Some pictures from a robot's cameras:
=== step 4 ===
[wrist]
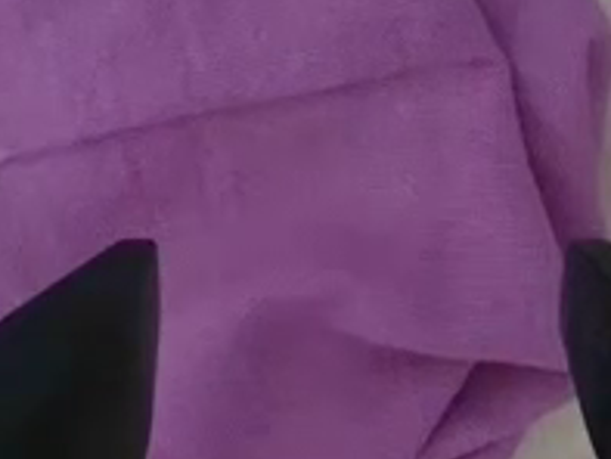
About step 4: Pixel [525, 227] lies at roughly 0.15 metres from the camera.
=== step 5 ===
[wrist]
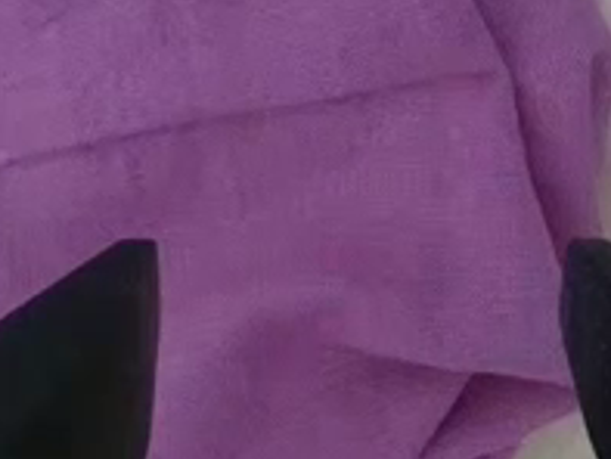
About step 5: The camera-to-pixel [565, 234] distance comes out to 0.16 metres.
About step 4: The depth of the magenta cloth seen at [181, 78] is 0.16 metres.
